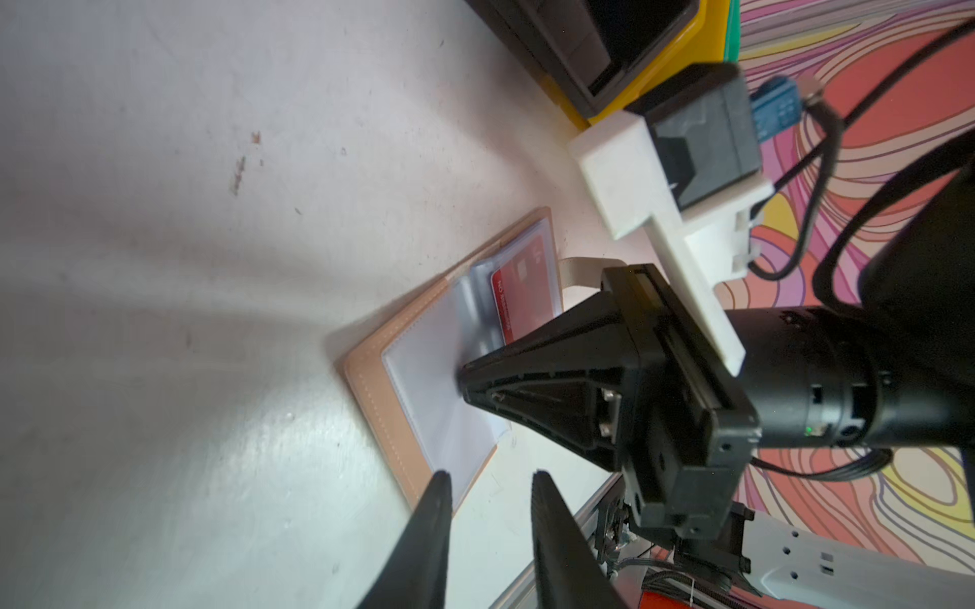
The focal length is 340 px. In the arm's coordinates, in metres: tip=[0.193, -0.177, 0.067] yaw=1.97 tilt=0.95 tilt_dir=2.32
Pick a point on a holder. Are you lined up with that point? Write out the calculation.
Holder: at (380, 401)
Going straight down, the gripper lands at: (358, 423)
Offset right in the image ~ 0.006 m
Offset up in the image ~ 0.007 m
Image right, in the arm's axes = (cos(yaw), sin(yaw)) = (cos(1.97), sin(1.97)) = (-0.389, 0.921)
Image up, in the arm's axes = (-sin(yaw), cos(yaw)) = (-0.921, -0.389)
Move = offset right * image right + offset up * image up = 0.006 * (-0.389, 0.921) + 0.007 * (-0.921, -0.389) = (-0.009, 0.003) m
Target = tip + move = (0.193, -0.177) + (-0.009, 0.003) = (0.184, -0.174) m
Distance to move = sqrt((-0.009)**2 + 0.003**2) = 0.009 m
Lined up (within 0.02 m)? 0.009 < 0.02, so yes
